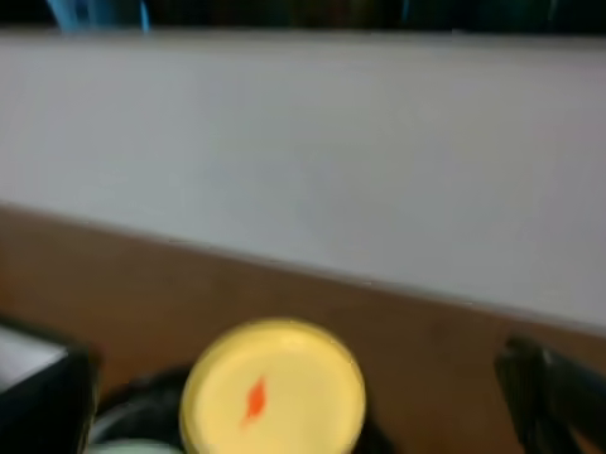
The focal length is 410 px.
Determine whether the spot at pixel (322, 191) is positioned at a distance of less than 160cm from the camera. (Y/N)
Y.
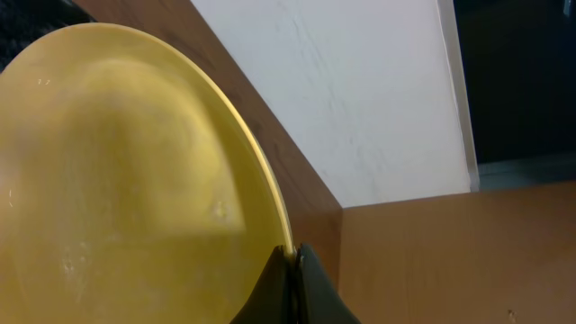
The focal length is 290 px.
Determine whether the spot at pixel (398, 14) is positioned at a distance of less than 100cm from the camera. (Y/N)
Y.
